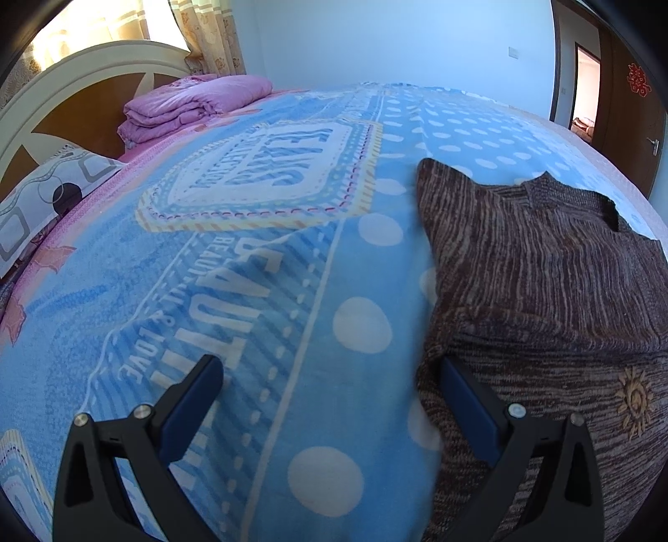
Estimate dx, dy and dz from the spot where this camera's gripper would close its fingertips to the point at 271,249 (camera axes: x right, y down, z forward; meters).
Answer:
(-0.034, -0.057, 0.025)

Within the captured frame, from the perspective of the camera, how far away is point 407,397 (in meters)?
0.095

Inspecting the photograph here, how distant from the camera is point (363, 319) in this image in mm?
122

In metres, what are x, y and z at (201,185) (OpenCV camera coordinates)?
(-0.145, -0.116, 0.257)

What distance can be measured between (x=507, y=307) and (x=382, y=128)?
1.074ft

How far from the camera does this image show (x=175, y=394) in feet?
0.242

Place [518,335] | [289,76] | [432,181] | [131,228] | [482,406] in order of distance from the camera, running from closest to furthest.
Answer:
[482,406] → [518,335] → [432,181] → [131,228] → [289,76]

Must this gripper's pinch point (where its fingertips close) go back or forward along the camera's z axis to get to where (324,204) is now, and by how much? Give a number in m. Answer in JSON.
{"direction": "forward", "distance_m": 0.063}

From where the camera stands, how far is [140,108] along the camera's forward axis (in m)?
0.559

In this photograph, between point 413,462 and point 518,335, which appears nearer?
point 413,462

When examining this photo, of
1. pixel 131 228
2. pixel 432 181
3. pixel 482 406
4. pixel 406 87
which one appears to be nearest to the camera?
pixel 482 406

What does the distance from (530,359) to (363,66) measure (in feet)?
7.191

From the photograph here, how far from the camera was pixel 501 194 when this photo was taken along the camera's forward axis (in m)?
0.190

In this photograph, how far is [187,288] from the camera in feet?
0.466

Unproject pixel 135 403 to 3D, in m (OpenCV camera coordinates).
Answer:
(-0.101, 0.063, 0.096)

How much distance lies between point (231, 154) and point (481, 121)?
518mm

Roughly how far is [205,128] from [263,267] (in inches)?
21.84

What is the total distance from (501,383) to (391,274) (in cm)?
8.3

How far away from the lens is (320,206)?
192mm

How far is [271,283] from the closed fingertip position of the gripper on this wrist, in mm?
48

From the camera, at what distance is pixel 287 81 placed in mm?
1627

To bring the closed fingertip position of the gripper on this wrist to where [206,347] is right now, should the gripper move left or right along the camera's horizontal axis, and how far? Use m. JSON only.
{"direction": "left", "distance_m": 0.061}

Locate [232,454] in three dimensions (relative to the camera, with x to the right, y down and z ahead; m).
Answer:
(-0.039, 0.071, 0.084)

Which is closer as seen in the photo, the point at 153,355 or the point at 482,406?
the point at 482,406

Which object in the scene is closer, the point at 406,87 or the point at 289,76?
the point at 406,87

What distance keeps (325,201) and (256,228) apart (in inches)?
2.32

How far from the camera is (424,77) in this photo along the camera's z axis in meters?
1.374
